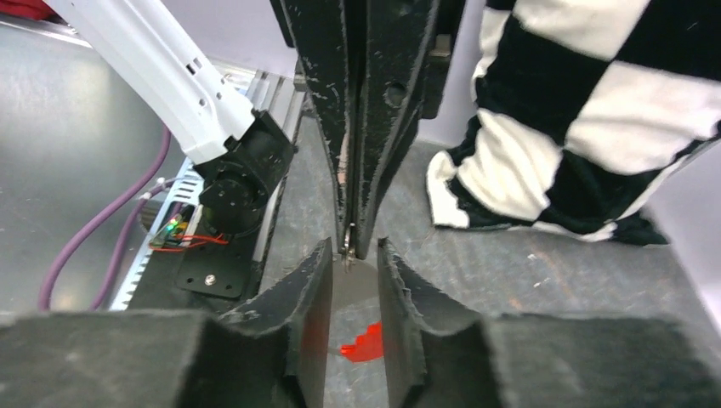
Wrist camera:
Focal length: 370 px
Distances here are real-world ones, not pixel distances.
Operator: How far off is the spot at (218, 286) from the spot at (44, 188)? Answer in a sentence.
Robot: It's about 22.6 centimeters.
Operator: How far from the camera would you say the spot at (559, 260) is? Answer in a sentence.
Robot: It's roughly 56.2 centimeters from the lens.
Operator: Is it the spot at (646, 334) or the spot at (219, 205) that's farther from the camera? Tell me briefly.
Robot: Farther: the spot at (219, 205)
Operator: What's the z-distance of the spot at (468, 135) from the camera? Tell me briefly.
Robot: 57.8 centimeters or so.
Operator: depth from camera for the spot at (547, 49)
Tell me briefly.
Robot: Looks like 41.0 centimeters.
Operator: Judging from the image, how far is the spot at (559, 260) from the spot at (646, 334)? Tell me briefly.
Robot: Roughly 60.6 centimeters in a straight line.
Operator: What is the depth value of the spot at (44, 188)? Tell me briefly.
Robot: Somewhere near 40.3 centimeters.
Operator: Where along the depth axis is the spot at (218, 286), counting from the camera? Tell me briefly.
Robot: 38.6 centimeters, roughly.
